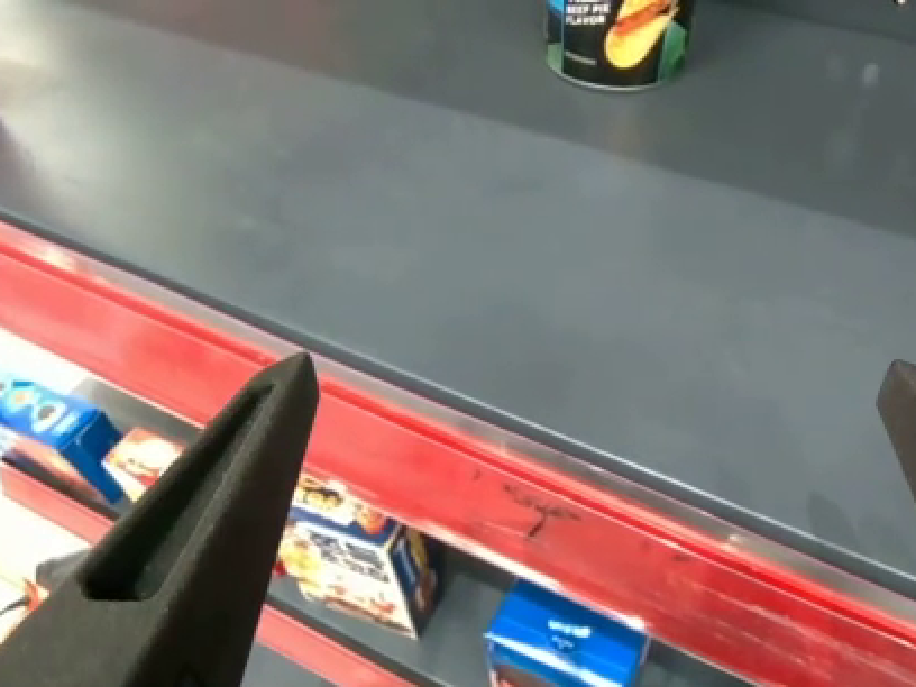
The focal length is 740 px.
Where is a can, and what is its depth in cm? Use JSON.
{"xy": [616, 41], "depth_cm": 33.8}
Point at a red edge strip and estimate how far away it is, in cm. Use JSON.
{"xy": [737, 609], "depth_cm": 22.6}
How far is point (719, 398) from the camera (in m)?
0.249
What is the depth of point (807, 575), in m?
0.215
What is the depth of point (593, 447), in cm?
23.7
